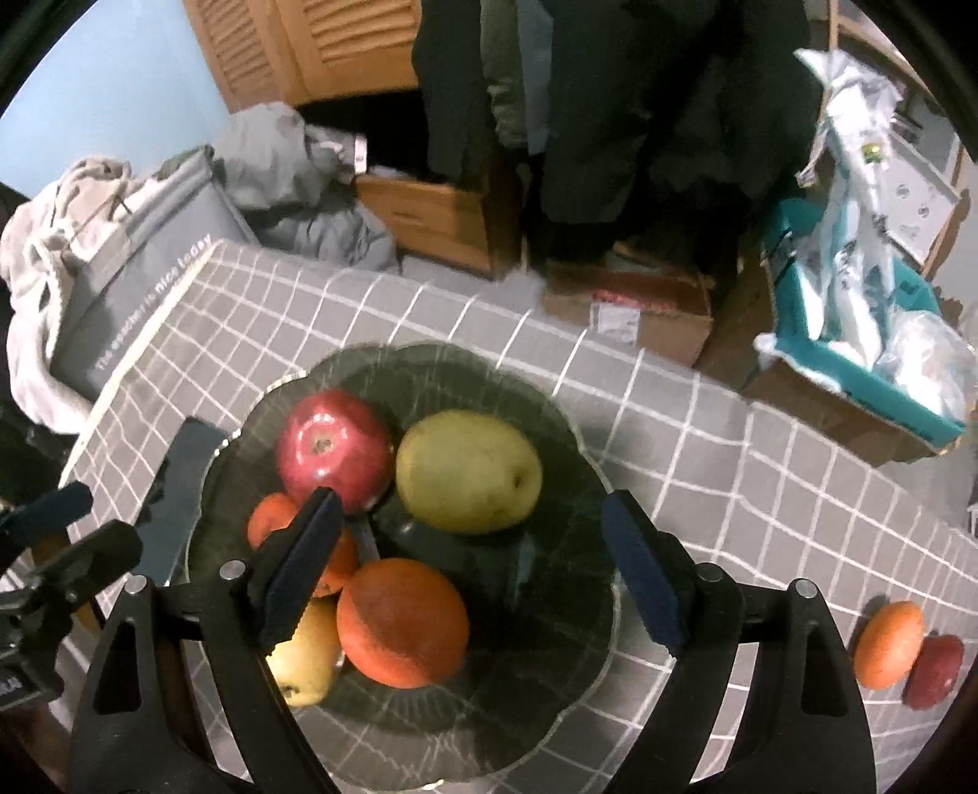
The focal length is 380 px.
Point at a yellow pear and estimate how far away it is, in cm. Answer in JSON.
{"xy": [303, 660], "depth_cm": 13.3}
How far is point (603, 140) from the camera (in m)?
0.294
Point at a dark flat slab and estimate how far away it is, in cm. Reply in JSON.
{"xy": [184, 477], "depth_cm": 24.3}
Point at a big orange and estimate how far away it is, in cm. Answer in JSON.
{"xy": [404, 623], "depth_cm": 13.5}
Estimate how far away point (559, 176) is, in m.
0.344
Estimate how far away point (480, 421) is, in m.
0.183
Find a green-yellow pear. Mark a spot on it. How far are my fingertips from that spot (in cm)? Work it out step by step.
Where the fingertips would meet: at (476, 499), depth ≈ 12.9 cm
Green-yellow pear: at (468, 471), depth ≈ 16.8 cm
Forward = object depth − fingertip depth = 16.8 − 12.9 = 3.9 cm
Right of the fingertips ≈ -0.3 cm
Down from the fingertips ≈ -0.2 cm
Total distance = √(forward² + right² + down²) = √(3.9² + (-0.3)² + (-0.2)²) = 3.9 cm
